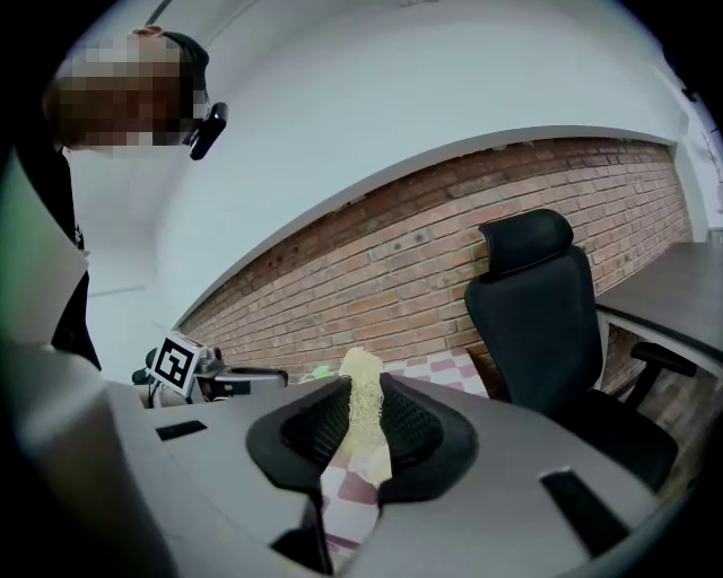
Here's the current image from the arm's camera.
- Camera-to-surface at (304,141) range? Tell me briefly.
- It's about 54.5 centimeters away.
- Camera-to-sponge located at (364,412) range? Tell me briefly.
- It's about 9.9 centimeters away.
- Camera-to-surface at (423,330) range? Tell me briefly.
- It's about 65.2 centimeters away.
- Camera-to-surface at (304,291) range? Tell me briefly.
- It's about 81.9 centimeters away.
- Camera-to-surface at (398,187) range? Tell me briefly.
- It's about 61.0 centimeters away.
